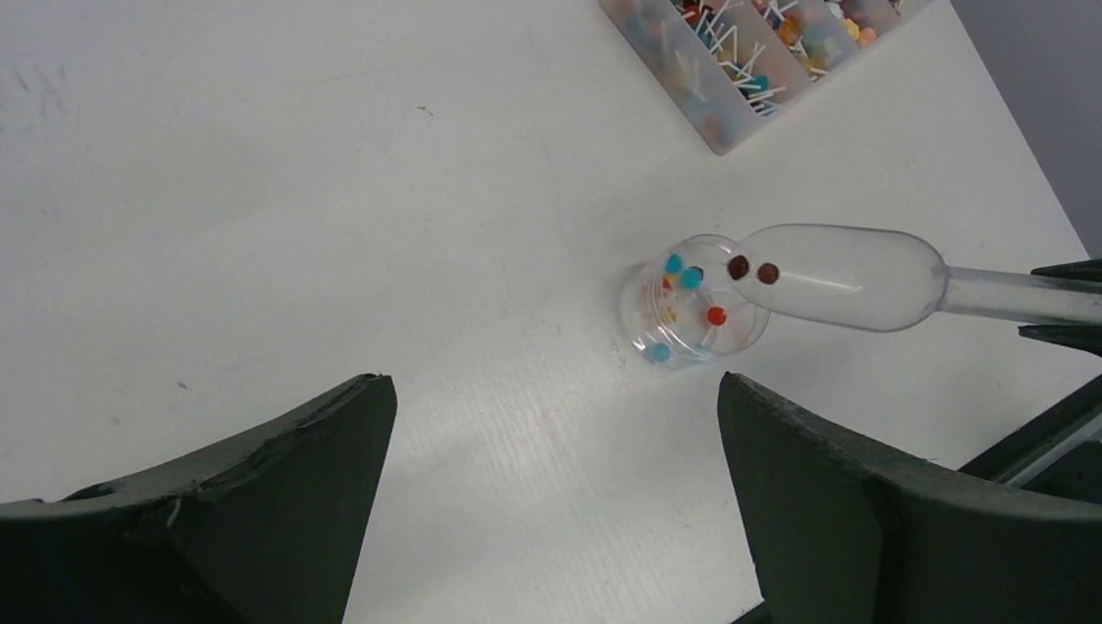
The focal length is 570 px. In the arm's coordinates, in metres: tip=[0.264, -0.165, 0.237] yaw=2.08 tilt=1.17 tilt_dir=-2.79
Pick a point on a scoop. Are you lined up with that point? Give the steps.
Scoop: pixel (844, 277)
Going straight down, the gripper lands at: (439, 434)
Offset right in the picture ≈ 0.202 m
Offset up in the picture ≈ 0.082 m
Picture right, in the arm's axes = (cos(yaw), sin(yaw)) = (cos(2.08), sin(2.08)) = (-0.487, 0.873)
Picture up, in the arm's axes = (-sin(yaw), cos(yaw)) = (-0.873, -0.487)
Move = offset right * picture right + offset up * picture up = 0.202 * (-0.487, 0.873) + 0.082 * (-0.873, -0.487) = (-0.170, 0.136) m
New position = tip + move = (0.264, -0.165) + (-0.170, 0.136) = (0.094, -0.029) m
Distance to move = sqrt((-0.170)^2 + 0.136^2) = 0.218 m
Lined up (within 0.02 m)? 0.218 >= 0.02, so no
